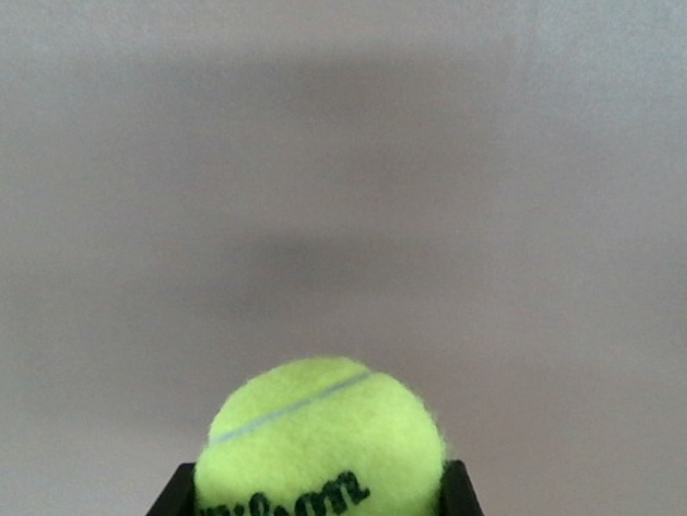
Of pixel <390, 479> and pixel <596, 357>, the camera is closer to pixel <390, 479>.
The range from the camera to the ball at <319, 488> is 12.4 centimeters.
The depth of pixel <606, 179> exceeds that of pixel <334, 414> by 17.9 centimeters.
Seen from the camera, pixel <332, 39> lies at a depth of 31.9 centimeters.
